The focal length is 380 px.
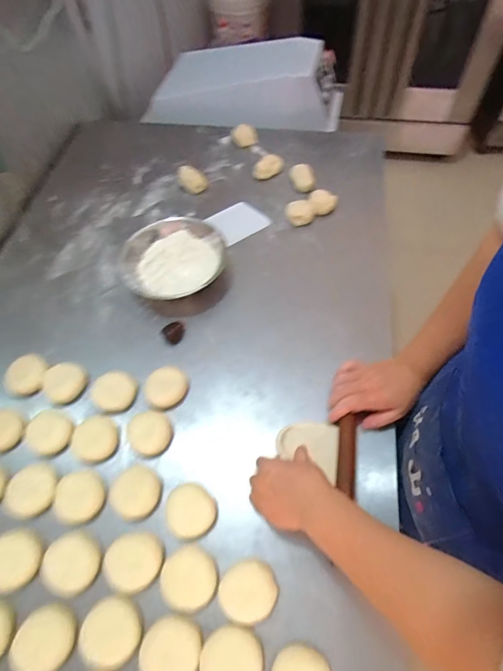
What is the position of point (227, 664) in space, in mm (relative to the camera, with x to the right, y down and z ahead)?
(-27, 373, 424)

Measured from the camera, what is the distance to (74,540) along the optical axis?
1.639 feet

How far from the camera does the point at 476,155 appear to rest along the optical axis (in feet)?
6.191

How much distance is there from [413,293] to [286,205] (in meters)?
0.315

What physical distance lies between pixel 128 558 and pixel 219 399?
0.798 ft

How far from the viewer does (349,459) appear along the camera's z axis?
0.518 m

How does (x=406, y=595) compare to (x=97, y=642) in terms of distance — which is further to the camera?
(x=97, y=642)

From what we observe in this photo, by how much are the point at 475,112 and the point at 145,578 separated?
2.319 meters

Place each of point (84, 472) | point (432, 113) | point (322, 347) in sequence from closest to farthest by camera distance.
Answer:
point (84, 472), point (322, 347), point (432, 113)

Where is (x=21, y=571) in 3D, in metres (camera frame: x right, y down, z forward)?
(-0.290, 0.299, 0.491)

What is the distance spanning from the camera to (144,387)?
59.5 cm

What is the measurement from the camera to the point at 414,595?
294 mm

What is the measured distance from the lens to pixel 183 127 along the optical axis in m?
0.993

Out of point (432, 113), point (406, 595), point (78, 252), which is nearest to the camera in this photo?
point (406, 595)

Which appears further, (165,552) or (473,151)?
(473,151)

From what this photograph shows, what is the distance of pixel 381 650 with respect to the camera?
431 millimetres

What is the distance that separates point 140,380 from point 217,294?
0.705 feet

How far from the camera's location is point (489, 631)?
0.246m

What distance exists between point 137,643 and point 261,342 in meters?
0.444

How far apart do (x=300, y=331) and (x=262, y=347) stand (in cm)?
8.2

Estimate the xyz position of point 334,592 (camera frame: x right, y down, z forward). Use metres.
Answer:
(0.105, 0.325, 0.466)

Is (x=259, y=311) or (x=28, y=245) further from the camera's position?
(x=28, y=245)

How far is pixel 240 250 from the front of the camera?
0.754 m
